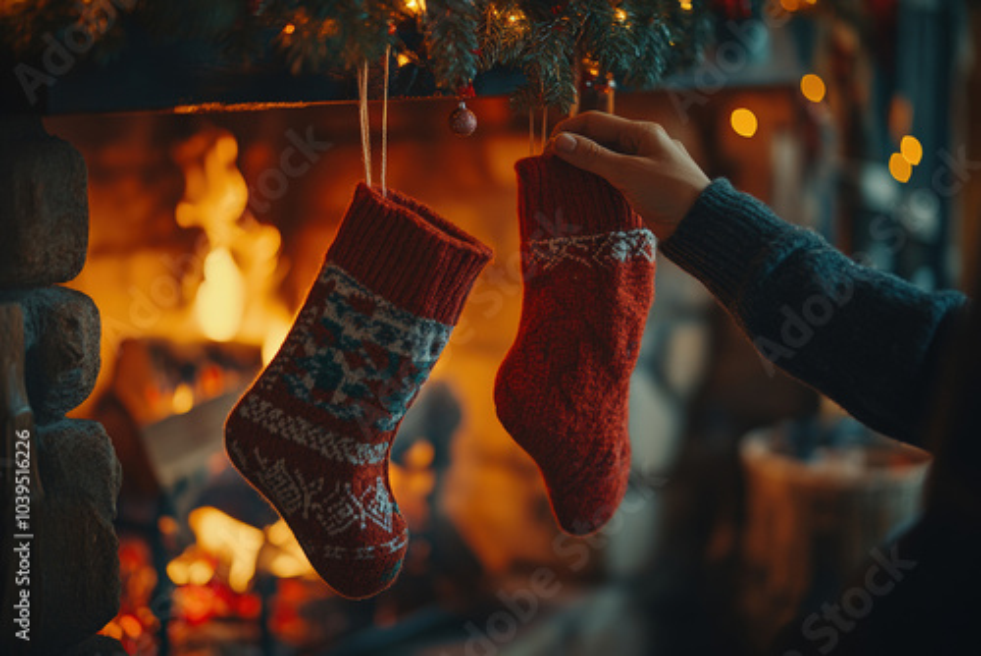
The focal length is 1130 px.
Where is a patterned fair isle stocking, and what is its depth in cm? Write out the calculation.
Pixel: (356, 385)
Endpoints: (316, 570), (407, 201)
Apparent size = √((407 - 316)² + (570 - 201)²) = 380 px
Physical size ≈ 33.0 cm
Depth = focal length · physical size / apparent size = 1130 · 33.0 / 380 = 98.1 cm
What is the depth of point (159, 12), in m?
0.855
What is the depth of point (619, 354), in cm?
105.8
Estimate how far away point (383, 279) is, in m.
0.959
